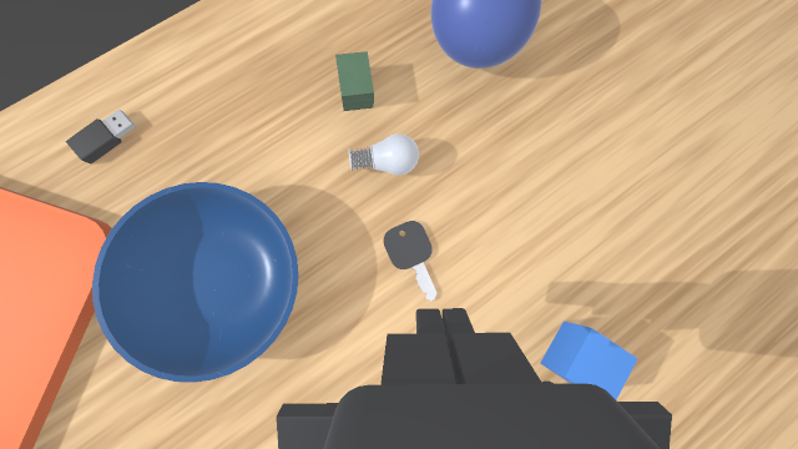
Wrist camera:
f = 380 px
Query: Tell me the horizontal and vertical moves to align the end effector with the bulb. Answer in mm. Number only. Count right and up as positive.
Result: [-26, 75]
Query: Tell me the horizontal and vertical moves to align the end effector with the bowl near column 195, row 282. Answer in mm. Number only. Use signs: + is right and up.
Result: [-136, 3]
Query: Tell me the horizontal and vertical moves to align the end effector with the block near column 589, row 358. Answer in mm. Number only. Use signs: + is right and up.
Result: [82, -33]
